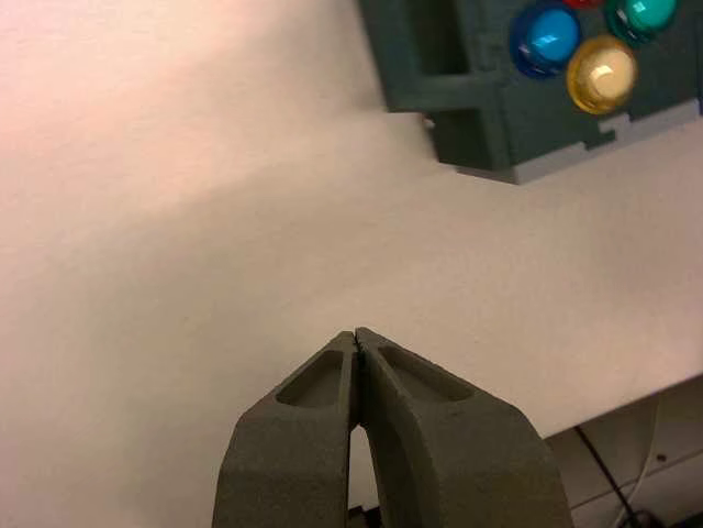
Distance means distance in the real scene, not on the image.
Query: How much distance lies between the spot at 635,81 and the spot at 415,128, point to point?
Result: Roughly 118 millimetres.
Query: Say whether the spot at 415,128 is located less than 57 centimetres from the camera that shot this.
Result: Yes
